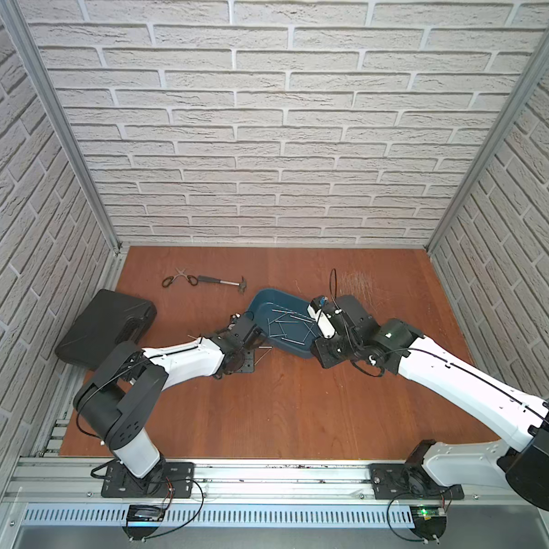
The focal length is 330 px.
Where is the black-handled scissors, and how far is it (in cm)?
(167, 282), 112.0 cm
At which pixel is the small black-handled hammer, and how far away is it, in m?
(242, 285), 1.103 m
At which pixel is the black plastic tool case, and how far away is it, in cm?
(110, 318), 96.5 cm
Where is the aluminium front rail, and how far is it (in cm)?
(223, 495), 74.8 cm
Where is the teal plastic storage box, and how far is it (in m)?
(288, 322), 1.022 m
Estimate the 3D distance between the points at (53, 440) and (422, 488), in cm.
85.5
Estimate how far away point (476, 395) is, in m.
0.459
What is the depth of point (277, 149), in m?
0.979
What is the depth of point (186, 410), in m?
0.862
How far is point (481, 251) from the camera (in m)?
1.003
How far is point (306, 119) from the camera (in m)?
0.906
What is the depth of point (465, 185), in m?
1.038
